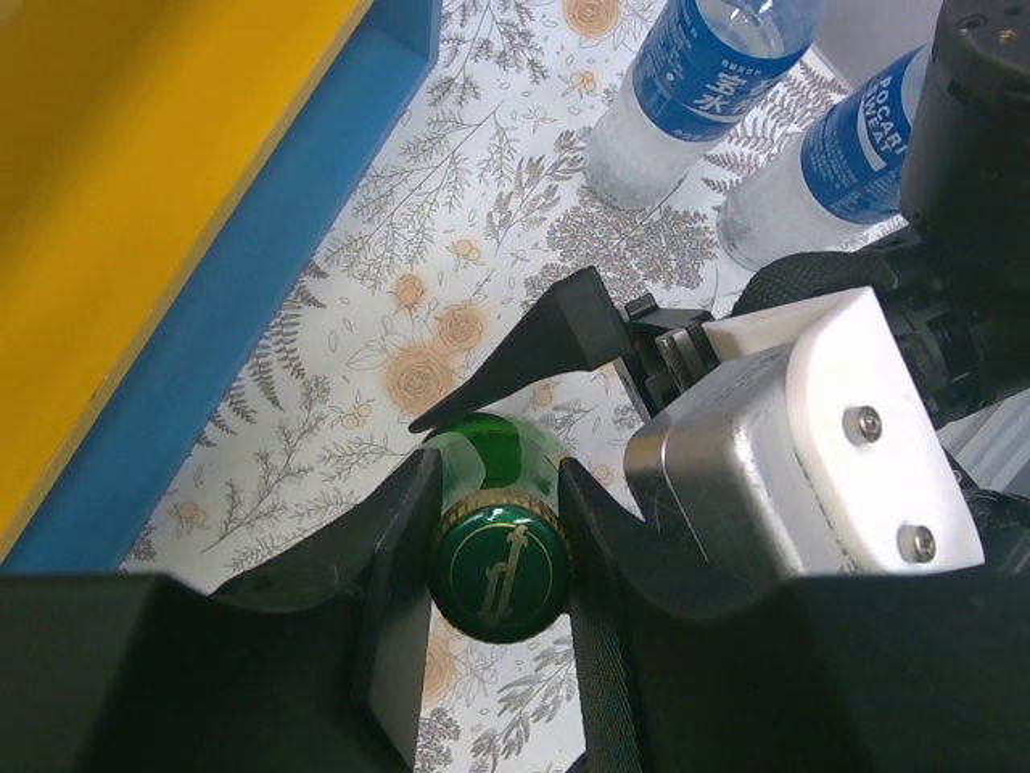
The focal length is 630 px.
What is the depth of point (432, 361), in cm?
39.1
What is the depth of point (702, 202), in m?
0.428
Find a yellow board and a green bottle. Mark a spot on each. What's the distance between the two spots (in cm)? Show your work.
Yellow board: pixel (145, 108), depth ≈ 23.9 cm
Green bottle: pixel (499, 559), depth ≈ 11.1 cm
Gap in the image plane ≈ 19.4 cm
Depth gap = 23.9 − 11.1 = 12.8 cm
Total distance = √(gap in the image plane² + depth gap²) = √(19.4² + 12.8²) = 23.2 cm
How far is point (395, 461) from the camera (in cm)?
38.2
